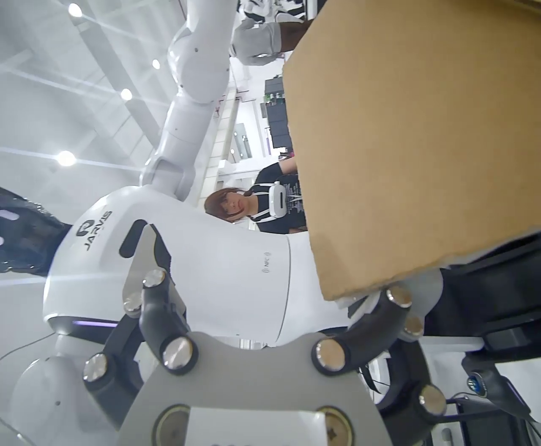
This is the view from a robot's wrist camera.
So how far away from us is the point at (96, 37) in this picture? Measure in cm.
Maybe 344 centimeters.
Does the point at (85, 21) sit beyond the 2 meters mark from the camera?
yes
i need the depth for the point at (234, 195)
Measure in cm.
Estimated at 101 centimeters.
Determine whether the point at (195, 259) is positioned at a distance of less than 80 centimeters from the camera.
yes
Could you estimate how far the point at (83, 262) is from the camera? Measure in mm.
The camera is 284 millimeters from the point at (83, 262).
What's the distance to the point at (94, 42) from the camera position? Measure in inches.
Roughly 135 inches.
